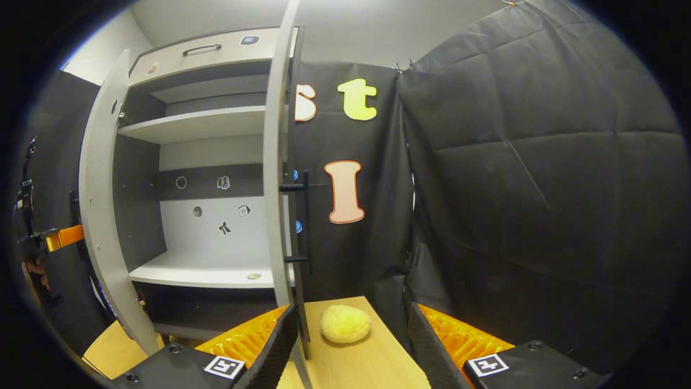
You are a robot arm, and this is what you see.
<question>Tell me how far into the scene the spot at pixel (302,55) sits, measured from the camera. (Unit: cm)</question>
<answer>About 104.9 centimeters from the camera.</answer>
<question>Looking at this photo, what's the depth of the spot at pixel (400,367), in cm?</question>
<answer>45.8 centimeters or so.</answer>
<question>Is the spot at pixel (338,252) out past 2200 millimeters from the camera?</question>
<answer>No</answer>
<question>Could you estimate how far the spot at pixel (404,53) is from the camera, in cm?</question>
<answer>Roughly 115.4 centimeters.</answer>
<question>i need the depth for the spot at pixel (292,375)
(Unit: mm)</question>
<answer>I'd estimate 416 millimeters.</answer>
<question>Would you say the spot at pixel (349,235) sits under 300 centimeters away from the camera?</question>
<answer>Yes</answer>
